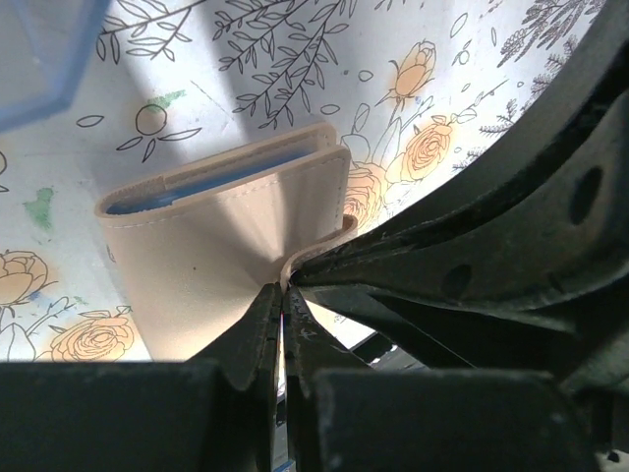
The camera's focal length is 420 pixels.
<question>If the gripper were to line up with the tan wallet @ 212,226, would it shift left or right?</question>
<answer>The tan wallet @ 212,226? left.</answer>
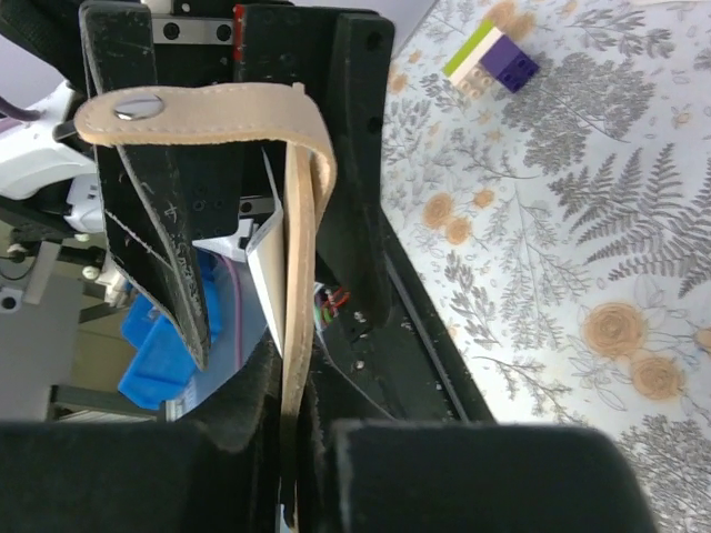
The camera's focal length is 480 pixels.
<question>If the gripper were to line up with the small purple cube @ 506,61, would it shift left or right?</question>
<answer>The small purple cube @ 506,61? right.</answer>
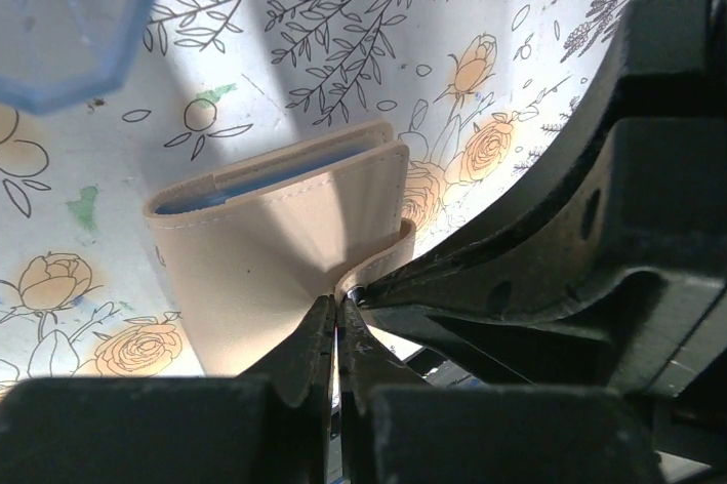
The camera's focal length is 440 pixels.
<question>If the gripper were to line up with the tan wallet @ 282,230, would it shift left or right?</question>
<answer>The tan wallet @ 282,230? left.</answer>
